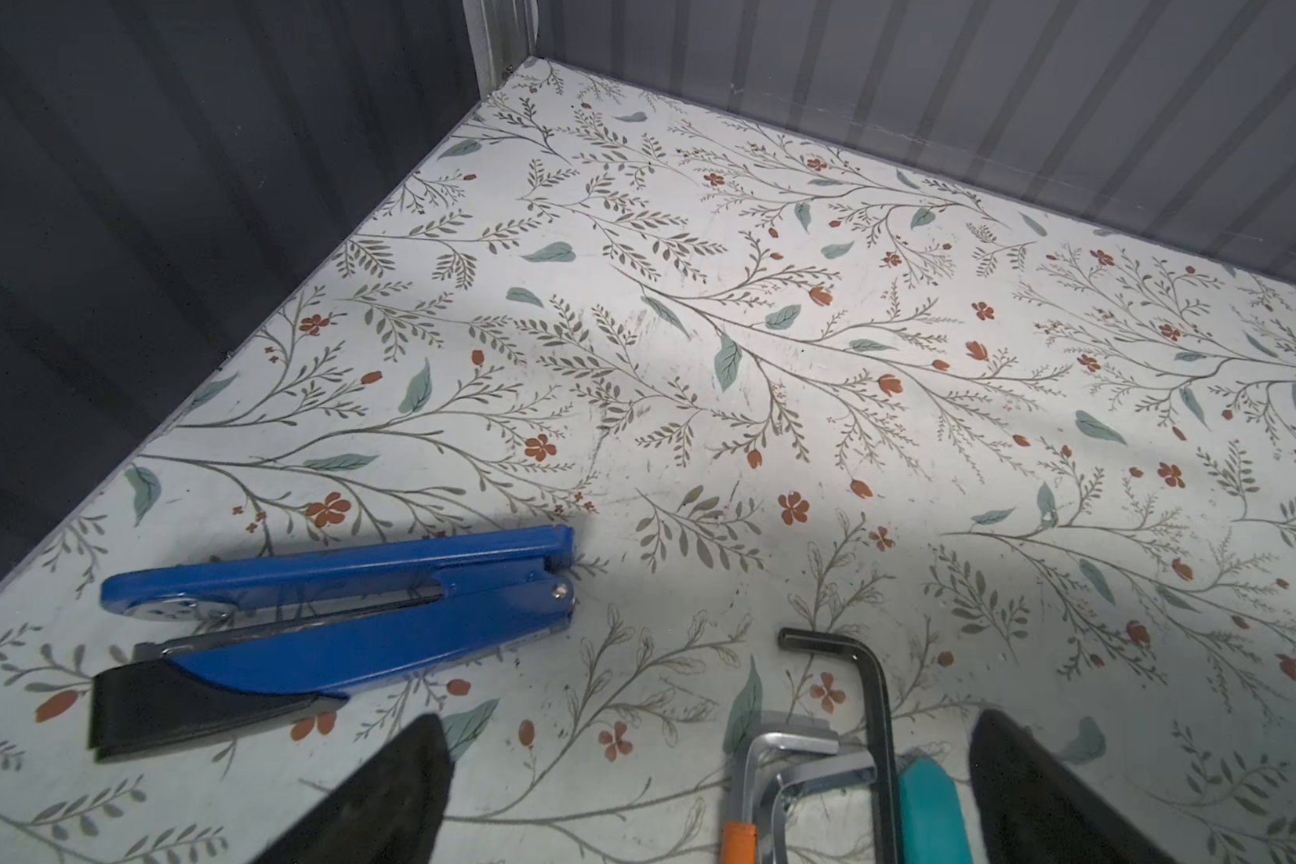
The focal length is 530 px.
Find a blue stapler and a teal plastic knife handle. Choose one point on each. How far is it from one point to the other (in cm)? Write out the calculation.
Blue stapler: pixel (489, 591), depth ≈ 19.7 cm
Teal plastic knife handle: pixel (938, 856), depth ≈ 18.7 cm
Difference in the image plane ≈ 18.4 cm
Depth difference = 19.7 - 18.7 = 1.0 cm
Straight-line distance = √(difference in the image plane² + depth difference²) = √(18.4² + 1.0²) = 18.4 cm
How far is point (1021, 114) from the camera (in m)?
0.44
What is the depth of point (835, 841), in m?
0.19
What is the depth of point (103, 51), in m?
0.22
